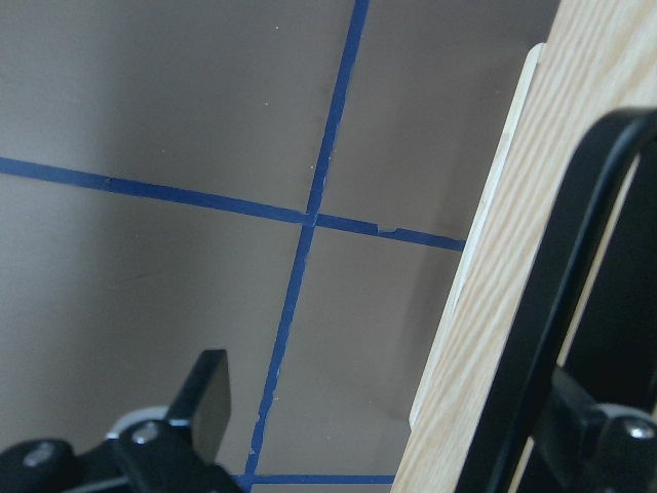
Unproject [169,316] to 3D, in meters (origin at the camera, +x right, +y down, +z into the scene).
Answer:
(-0.115, 0.049, 0.340)

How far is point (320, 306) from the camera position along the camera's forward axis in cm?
36.7

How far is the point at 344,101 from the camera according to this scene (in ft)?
1.078

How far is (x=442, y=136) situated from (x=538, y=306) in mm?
257

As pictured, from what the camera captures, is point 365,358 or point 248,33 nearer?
point 248,33

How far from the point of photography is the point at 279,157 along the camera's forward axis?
0.328 meters

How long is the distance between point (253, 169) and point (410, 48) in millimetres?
137

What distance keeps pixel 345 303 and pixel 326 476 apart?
0.530ft

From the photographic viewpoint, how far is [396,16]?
0.322m

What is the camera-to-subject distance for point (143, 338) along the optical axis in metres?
0.340

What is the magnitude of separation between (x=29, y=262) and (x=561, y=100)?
0.316 meters

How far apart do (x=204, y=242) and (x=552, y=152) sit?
0.237 metres

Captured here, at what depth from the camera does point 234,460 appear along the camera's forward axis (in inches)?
15.21

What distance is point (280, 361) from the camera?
37.1cm

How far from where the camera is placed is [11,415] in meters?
0.333

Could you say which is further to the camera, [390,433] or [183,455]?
[390,433]

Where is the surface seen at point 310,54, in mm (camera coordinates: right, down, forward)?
(-14, -127, 314)

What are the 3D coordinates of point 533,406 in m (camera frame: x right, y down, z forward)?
(0.051, 0.040, 0.120)

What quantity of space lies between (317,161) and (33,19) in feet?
0.616

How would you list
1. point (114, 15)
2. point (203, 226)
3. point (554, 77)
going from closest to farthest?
point (554, 77)
point (114, 15)
point (203, 226)

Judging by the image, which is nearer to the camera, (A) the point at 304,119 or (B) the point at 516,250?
(B) the point at 516,250

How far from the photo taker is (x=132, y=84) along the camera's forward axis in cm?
29.4

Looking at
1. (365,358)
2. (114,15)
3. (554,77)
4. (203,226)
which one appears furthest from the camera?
(365,358)
